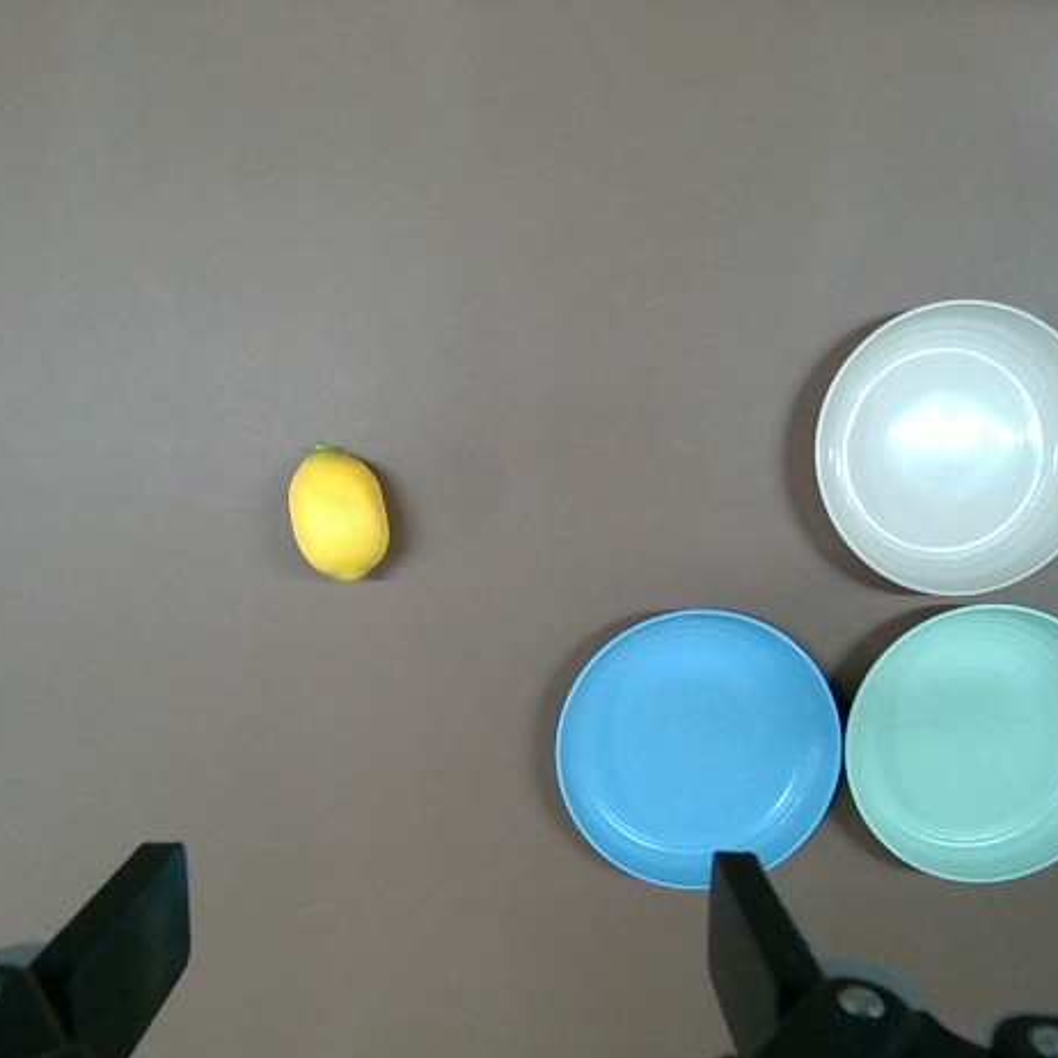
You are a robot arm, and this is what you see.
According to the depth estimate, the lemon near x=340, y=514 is fifty-seven centimetres from the camera.
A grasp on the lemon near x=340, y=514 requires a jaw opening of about six centimetres.
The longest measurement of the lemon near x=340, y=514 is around eight centimetres.
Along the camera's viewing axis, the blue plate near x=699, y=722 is sixty-three centimetres out.
